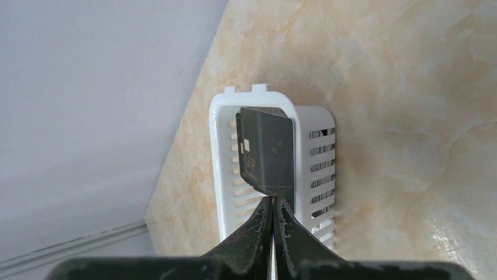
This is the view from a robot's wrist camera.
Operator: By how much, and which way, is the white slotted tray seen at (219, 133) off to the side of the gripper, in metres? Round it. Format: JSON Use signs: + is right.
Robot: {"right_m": -0.04}
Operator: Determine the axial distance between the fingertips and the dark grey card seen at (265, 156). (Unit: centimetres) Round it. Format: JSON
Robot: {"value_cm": 4}
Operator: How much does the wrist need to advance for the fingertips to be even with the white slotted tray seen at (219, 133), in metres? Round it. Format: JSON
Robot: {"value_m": 0.08}
